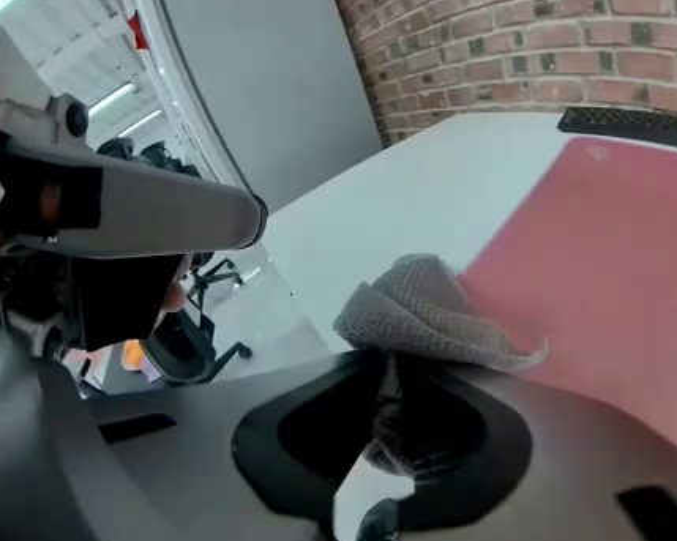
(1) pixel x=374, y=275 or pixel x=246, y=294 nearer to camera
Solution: pixel x=374, y=275
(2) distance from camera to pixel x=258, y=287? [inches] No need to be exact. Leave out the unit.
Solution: 65
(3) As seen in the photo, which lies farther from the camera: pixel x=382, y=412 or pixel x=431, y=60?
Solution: pixel x=431, y=60
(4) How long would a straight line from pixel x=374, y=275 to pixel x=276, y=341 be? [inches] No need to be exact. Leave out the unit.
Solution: 44
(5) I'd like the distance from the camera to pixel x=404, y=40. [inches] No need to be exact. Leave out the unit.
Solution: 18
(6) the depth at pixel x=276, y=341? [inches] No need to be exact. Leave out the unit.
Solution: 48
